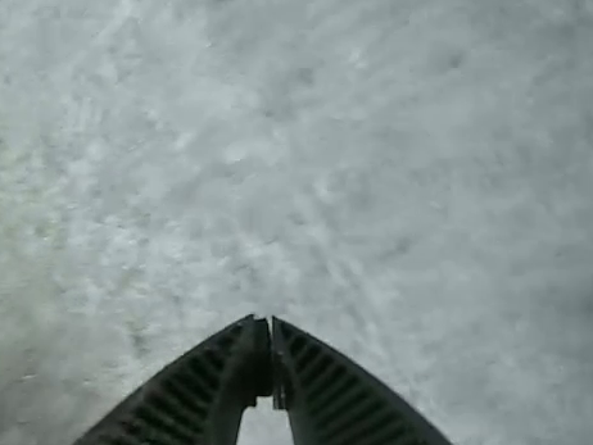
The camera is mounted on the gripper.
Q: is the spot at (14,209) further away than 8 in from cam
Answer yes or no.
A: Yes
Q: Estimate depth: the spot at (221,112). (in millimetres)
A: About 248 mm.
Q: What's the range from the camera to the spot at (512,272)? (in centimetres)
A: Around 23.4 cm.
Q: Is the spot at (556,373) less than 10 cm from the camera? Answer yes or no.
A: No
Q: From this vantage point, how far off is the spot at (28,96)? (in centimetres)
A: The camera is 26.5 cm from the spot at (28,96).
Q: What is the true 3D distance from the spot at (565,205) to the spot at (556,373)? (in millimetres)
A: Straight line: 69 mm.
